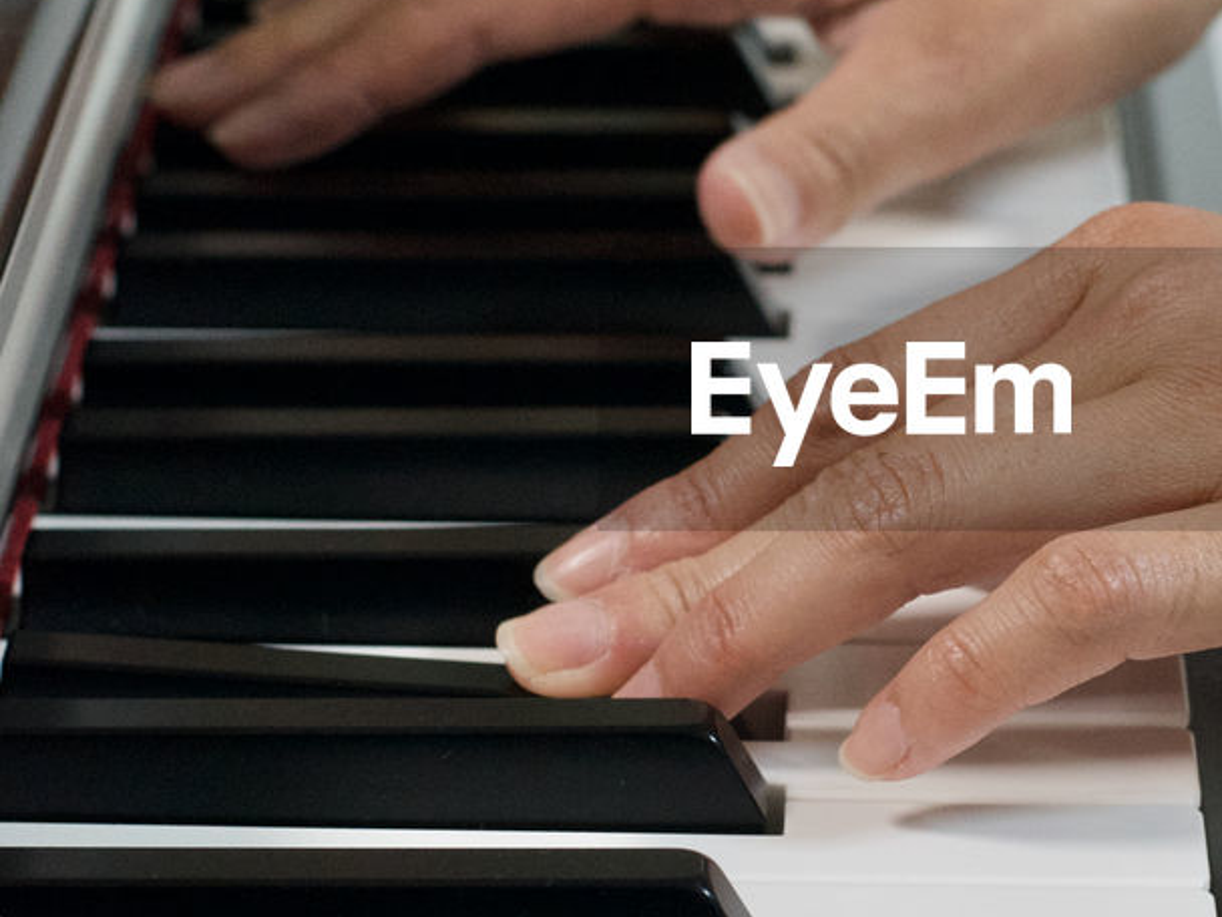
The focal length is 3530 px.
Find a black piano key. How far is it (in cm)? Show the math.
Pixel: (437, 284)
Opposite edges: (121, 278), (754, 294)
Span in pixels = √((754 − 121)² + (294 − 278)²) = 633 px
Physical span ≈ 8.7 cm
Distance from the camera = focal length × physical span ÷ span in pixels = 3530 × 8.7 ÷ 633 = 48.5 cm
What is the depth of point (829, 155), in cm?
48.6
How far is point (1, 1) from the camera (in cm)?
45.3
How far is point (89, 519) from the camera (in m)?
0.451
